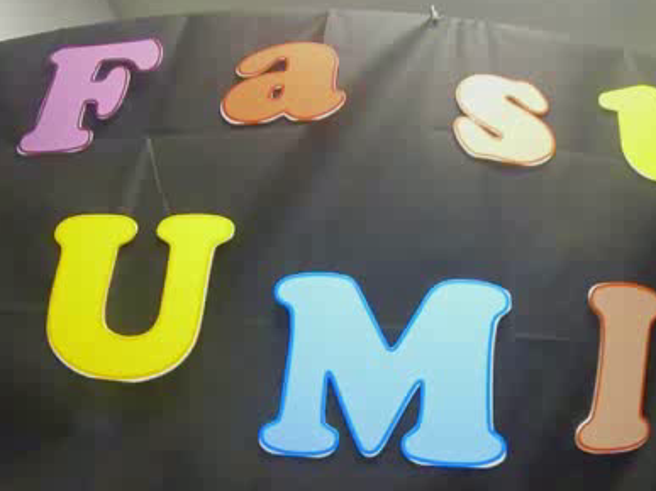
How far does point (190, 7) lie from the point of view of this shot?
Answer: 184.4 centimeters.
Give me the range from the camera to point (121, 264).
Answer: 81.4 centimeters.
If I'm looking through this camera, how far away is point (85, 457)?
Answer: 71.8 centimeters.
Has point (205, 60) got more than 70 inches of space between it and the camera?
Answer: No.
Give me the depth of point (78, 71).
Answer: 96.6 centimeters.
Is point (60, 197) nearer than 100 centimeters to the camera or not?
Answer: Yes.
